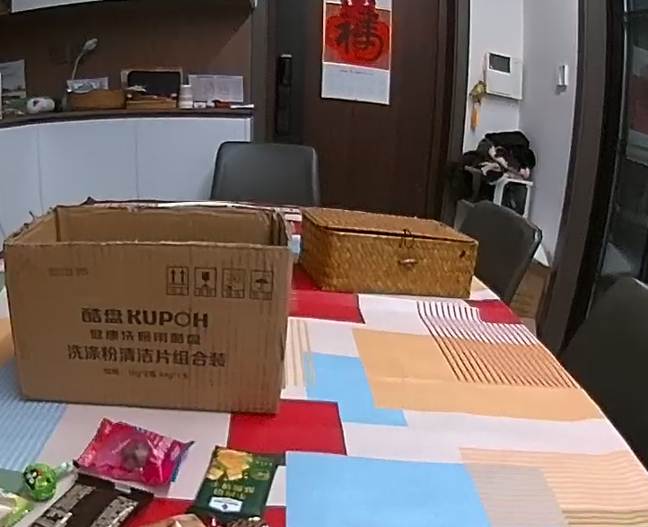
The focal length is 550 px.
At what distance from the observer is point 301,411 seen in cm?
47.4

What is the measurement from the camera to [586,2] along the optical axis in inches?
71.47

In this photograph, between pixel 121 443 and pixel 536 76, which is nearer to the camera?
pixel 121 443

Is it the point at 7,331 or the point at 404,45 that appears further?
the point at 404,45

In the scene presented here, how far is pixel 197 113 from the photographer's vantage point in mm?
2164

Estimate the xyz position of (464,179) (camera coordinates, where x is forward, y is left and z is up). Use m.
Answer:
(2.581, -0.675, 0.419)

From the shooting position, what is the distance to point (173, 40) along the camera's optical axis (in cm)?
232.6

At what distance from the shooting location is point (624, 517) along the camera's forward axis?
1.239ft

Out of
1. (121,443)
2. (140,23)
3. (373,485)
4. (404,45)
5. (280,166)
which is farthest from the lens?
(404,45)

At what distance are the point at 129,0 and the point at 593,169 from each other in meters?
1.914

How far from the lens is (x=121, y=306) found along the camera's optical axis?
41.2 centimetres

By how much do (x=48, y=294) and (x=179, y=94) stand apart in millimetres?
2109

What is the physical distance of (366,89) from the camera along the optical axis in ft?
8.706

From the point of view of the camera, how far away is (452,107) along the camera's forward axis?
2.552 metres

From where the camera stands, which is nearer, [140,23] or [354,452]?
[354,452]

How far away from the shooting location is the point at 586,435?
494 mm

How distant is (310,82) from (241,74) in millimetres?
375

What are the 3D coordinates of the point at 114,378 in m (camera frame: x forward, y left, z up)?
(0.431, 0.174, -0.093)

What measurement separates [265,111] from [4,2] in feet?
4.298

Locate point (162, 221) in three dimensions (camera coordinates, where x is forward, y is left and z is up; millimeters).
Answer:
(538, 158, 45)

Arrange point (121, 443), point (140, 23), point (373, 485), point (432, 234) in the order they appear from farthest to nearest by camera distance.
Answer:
point (140, 23) > point (432, 234) > point (373, 485) > point (121, 443)

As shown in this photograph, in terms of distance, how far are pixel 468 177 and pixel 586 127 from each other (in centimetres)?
71.3

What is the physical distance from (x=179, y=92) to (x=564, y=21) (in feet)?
5.513
